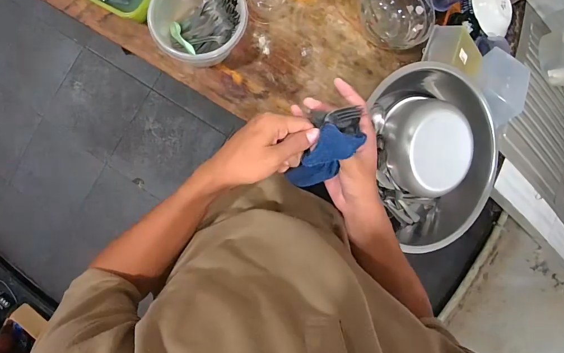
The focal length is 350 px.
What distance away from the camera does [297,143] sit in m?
0.406

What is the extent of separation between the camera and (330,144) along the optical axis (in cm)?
41.8

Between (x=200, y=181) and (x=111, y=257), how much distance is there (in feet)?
0.505

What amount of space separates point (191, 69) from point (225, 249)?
0.453 m

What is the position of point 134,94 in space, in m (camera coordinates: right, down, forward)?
(-0.629, -0.344, 1.348)

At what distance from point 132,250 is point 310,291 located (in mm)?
221

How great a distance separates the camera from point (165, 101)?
4.536ft

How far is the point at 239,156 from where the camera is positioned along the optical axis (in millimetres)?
391

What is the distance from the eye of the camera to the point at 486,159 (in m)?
0.729

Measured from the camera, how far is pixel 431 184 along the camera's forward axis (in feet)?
2.259

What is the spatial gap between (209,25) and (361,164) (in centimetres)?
41.5

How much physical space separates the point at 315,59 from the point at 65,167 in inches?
47.60

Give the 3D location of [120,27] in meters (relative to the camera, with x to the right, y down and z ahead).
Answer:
(-0.357, -0.333, 0.658)

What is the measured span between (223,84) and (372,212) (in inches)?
17.20

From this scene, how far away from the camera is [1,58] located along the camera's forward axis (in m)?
1.179

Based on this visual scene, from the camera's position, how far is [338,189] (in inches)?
18.55

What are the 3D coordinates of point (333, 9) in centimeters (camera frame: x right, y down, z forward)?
(13.4, -37.1, 72.0)

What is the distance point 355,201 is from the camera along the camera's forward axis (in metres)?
0.453
